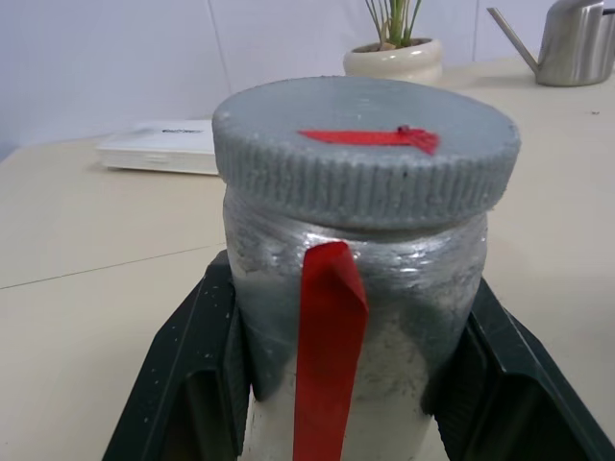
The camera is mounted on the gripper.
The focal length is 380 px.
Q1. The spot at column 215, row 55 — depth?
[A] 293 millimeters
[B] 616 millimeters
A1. [B]

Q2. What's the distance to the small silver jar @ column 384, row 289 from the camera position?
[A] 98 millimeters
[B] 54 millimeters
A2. [B]

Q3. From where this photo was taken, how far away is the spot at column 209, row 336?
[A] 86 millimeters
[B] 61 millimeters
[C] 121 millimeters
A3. [B]

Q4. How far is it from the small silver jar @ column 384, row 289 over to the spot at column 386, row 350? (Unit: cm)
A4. 1.1 centimeters.

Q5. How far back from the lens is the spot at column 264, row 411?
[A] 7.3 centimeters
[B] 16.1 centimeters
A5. [A]

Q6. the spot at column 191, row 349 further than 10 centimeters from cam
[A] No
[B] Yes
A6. [A]

